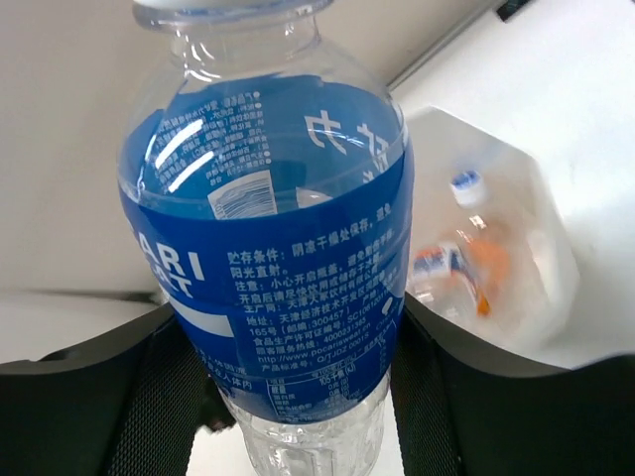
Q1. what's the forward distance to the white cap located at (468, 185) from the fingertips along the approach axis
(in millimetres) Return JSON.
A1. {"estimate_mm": 194}

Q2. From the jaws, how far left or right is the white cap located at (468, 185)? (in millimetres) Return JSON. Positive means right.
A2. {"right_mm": 148}

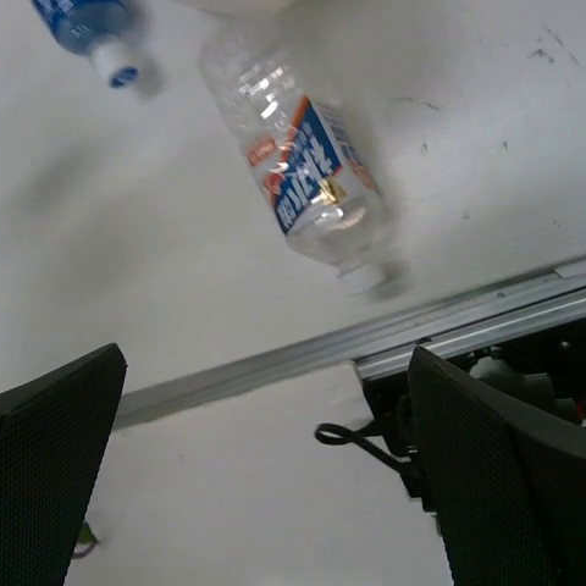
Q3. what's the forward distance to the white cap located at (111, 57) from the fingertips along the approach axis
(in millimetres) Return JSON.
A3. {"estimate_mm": 294}

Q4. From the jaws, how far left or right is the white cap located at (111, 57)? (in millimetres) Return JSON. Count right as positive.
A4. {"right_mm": -130}

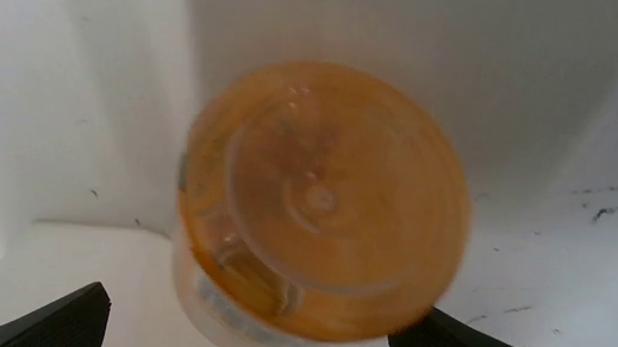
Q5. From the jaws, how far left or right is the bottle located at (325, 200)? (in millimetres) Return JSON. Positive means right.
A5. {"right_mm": 21}

